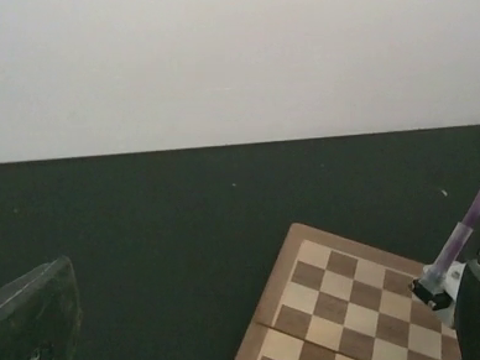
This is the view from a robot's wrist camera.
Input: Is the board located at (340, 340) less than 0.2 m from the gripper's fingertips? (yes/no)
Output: no
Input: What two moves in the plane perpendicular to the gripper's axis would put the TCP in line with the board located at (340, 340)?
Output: right by 0.063 m, down by 0.294 m
